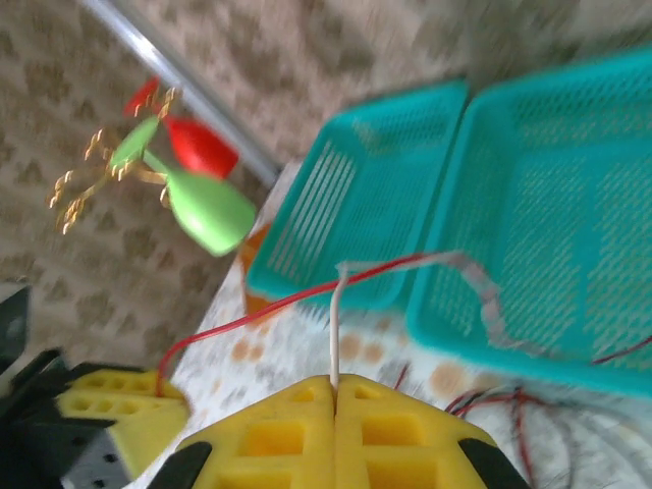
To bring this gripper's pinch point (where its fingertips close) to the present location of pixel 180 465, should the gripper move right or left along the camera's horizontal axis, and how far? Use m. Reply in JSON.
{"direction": "left", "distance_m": 0.023}

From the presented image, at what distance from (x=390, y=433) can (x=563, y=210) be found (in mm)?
485

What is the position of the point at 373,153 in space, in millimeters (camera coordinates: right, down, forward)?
(80, -165, 722)

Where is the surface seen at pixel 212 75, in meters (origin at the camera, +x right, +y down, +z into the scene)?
(-0.232, -0.335, 0.787)

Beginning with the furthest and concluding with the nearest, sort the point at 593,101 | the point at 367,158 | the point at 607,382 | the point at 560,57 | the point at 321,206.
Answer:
1. the point at 367,158
2. the point at 321,206
3. the point at 560,57
4. the point at 593,101
5. the point at 607,382

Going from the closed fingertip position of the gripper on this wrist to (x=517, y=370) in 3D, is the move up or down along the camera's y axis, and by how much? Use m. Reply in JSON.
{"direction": "down", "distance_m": 0.064}

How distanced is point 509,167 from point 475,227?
0.123m

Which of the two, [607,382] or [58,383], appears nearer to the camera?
[58,383]

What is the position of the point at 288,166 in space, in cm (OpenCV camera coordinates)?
(-9.2, -17.8, 91.6)

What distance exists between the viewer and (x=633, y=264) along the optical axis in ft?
1.301

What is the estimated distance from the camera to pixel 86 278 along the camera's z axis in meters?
0.693

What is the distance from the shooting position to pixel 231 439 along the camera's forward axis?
6.5 cm

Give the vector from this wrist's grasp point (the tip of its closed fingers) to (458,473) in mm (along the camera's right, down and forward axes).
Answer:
(17, -3, -38)

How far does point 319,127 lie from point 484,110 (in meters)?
0.378

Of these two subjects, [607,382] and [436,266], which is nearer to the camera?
[607,382]

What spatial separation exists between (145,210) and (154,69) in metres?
0.274

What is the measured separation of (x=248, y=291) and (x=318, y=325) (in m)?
0.176

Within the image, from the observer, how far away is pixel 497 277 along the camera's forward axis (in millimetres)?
473

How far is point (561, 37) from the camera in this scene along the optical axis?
18.79 inches

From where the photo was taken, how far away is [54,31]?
650mm

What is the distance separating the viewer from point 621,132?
0.466 meters

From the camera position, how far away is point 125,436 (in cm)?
19.6

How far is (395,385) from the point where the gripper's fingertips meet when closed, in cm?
41.2

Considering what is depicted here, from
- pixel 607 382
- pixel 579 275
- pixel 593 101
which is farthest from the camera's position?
pixel 593 101

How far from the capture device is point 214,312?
30.22 inches

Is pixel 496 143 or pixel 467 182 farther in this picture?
pixel 496 143

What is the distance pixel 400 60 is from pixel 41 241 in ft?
2.105
